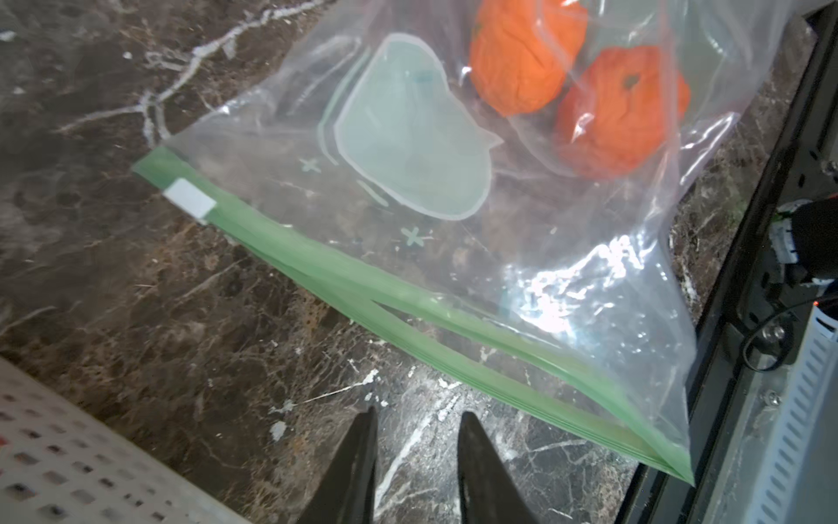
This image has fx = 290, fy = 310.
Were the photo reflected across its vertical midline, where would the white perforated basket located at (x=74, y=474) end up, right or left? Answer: right
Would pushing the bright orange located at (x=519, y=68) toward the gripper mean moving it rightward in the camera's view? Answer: no
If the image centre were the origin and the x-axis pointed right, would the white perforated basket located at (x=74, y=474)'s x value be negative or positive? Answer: negative
